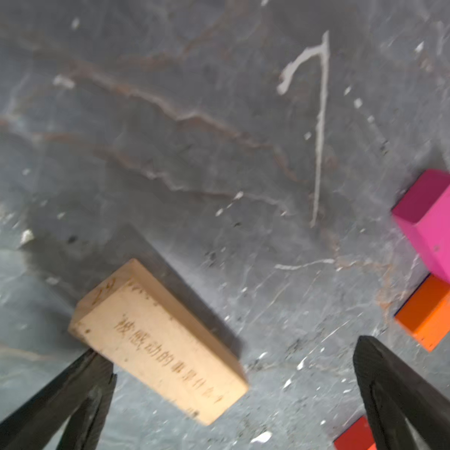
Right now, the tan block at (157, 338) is 3cm from the gripper tips.
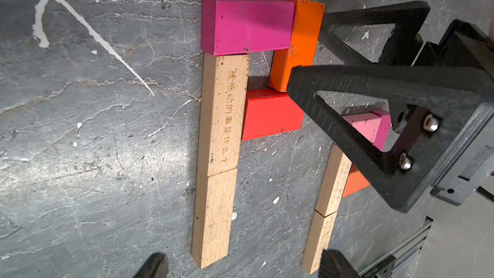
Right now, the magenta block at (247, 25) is 12cm from the gripper tips.
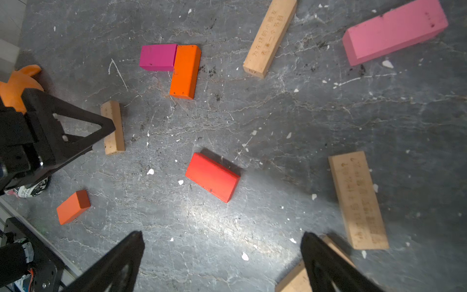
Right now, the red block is 9cm from the gripper tips.
